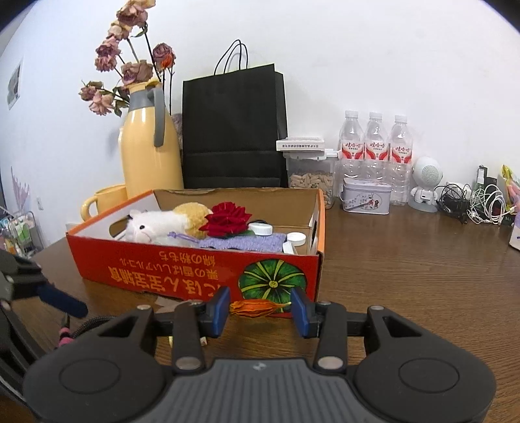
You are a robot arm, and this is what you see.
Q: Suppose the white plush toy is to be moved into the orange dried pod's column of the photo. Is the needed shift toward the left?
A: no
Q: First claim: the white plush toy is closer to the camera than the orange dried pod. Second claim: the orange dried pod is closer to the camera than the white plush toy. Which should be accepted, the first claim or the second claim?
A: the second claim
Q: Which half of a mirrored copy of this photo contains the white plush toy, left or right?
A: right
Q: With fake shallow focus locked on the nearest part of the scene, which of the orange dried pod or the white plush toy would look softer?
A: the white plush toy
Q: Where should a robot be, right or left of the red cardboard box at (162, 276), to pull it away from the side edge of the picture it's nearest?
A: right
